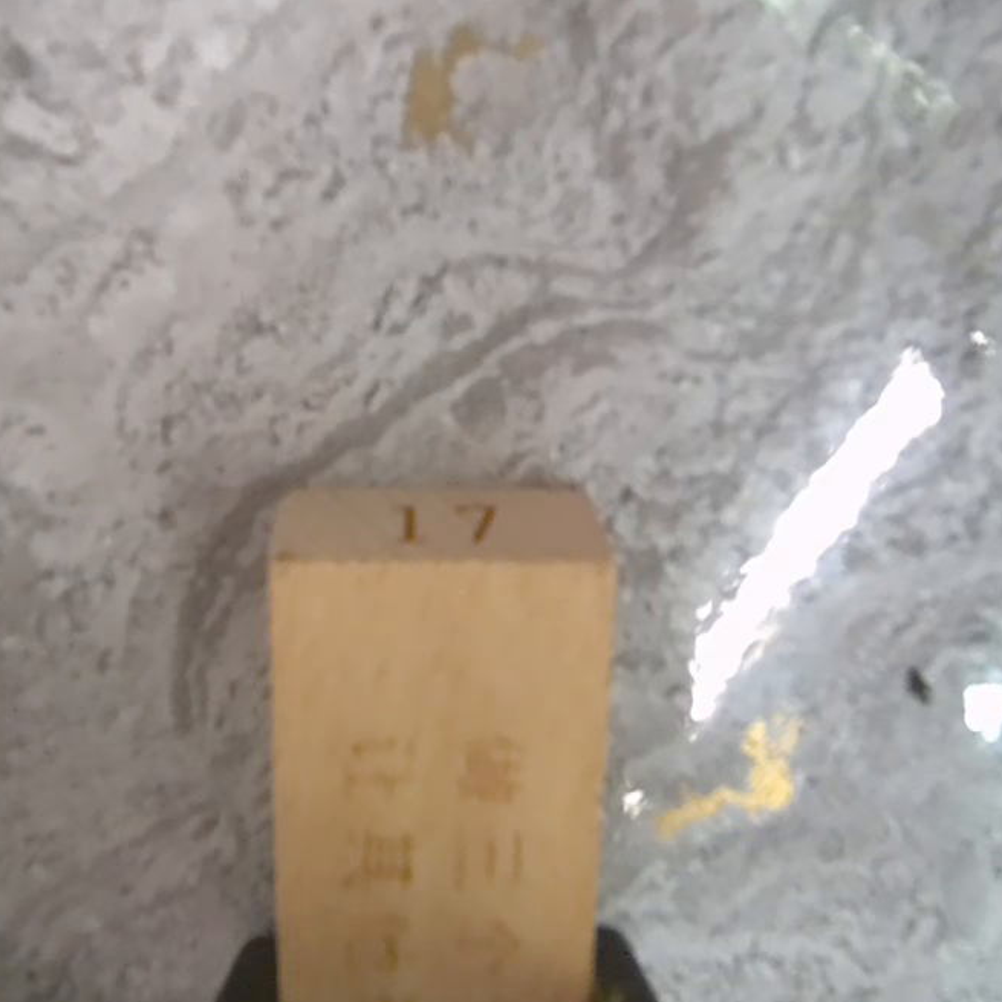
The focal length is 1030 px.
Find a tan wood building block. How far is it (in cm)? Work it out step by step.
Position in the image: (441, 594)
Edge pixels: (277, 909), (595, 909)
Span in the image = 595 − 277 = 318 px
Actual span ≈ 2.4 cm
Depth = focal length × actual span / span in the image = 1030 × 2.4 / 318 = 7.8 cm
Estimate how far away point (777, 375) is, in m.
0.084
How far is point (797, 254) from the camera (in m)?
0.081
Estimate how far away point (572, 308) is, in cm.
8.2
